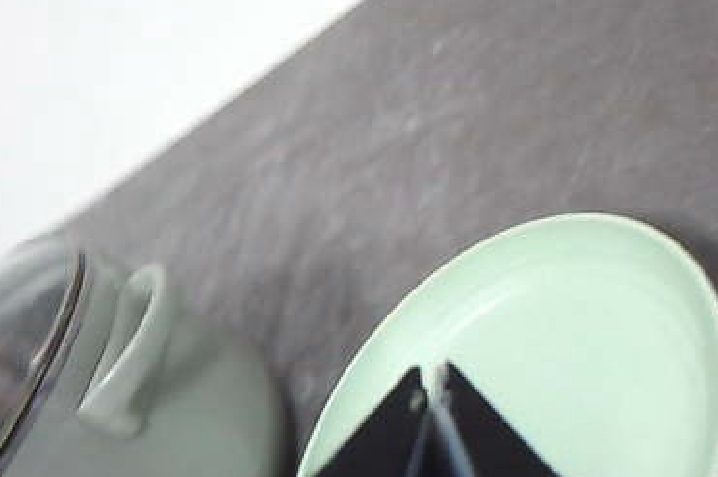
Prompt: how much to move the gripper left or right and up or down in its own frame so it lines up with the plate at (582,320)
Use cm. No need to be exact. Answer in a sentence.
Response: The gripper should go 6 cm to the right and 9 cm down.

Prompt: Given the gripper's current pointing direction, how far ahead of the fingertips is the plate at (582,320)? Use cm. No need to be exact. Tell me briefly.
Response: About 20 cm along the axis.

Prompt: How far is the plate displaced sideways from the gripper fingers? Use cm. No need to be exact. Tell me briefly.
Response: I'd say 6 cm to the right.

